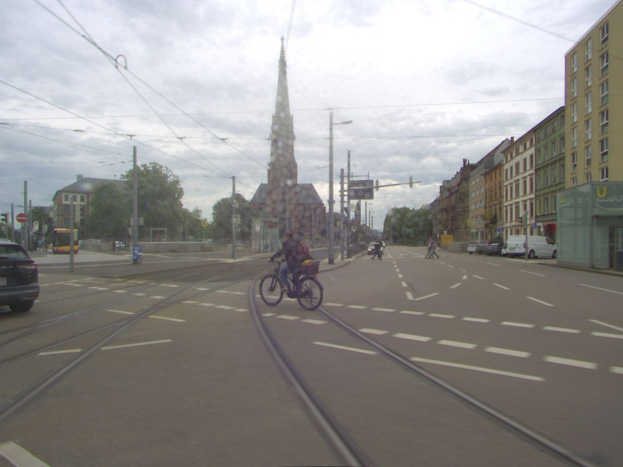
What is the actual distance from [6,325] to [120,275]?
32.6 feet

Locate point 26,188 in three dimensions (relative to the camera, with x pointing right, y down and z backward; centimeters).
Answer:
(-2803, -427, -3846)

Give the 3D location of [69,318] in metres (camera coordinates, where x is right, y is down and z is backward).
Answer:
(-4.76, 1.61, -7.60)

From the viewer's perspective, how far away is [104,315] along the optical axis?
7856 millimetres

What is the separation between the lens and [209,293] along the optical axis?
11.2 m

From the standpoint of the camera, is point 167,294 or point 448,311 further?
point 167,294

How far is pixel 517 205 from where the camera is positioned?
60.7m

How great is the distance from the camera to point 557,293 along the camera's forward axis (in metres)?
10.7

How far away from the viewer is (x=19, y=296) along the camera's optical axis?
7.57m

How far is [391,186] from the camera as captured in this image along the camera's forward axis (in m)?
29.9

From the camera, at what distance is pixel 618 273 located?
54.6 feet

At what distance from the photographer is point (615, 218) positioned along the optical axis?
1859 cm

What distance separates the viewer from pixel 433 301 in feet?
30.8

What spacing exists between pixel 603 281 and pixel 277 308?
1269 cm

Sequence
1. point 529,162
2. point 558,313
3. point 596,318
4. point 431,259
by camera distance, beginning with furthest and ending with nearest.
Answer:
point 529,162 → point 431,259 → point 558,313 → point 596,318

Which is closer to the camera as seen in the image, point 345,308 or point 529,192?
point 345,308

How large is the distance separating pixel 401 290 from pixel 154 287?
8.13 m

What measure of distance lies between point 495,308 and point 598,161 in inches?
1566

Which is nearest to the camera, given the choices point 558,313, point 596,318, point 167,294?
point 596,318

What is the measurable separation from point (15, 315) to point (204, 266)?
1567cm

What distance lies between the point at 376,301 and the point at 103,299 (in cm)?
715

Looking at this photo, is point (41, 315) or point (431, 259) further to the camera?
point (431, 259)

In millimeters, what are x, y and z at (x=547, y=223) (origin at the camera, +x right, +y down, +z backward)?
(31023, -1193, -49470)
